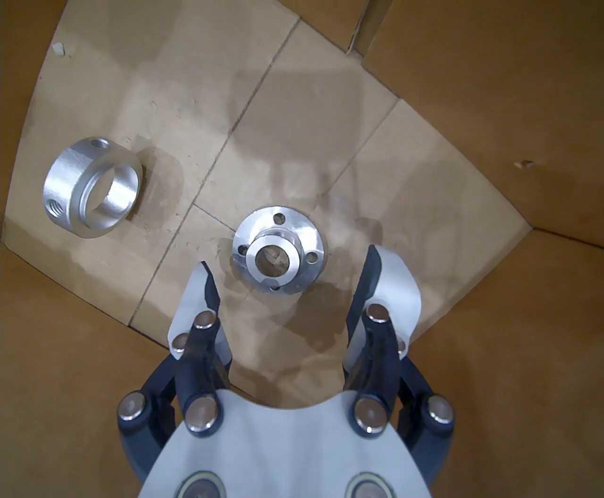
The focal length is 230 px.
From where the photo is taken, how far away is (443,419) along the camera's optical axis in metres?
0.07

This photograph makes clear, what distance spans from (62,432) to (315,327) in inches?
5.89

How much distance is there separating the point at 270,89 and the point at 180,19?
5.7cm

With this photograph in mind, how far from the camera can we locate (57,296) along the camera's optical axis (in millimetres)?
154

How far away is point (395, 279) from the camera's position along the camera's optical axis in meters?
0.09

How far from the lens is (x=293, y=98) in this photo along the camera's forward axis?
4.64 inches

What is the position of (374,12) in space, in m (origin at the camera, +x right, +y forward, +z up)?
(0.028, 0.076, 0.086)

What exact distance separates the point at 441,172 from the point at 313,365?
0.16 meters

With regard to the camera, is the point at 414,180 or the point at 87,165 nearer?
the point at 87,165

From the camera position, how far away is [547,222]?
117mm

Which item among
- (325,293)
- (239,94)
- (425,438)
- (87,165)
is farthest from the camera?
(325,293)

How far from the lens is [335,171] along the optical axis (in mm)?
130

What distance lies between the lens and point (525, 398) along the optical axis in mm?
95

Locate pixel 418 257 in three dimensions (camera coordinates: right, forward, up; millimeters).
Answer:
(78, 145, -6)

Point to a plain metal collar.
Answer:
(93,186)

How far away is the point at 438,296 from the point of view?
15.5cm

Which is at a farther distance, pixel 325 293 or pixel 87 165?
pixel 325 293

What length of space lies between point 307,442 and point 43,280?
213 mm

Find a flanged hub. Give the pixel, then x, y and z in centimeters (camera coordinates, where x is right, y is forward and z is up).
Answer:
(279, 254), at (-1.1, 14.8, -0.5)
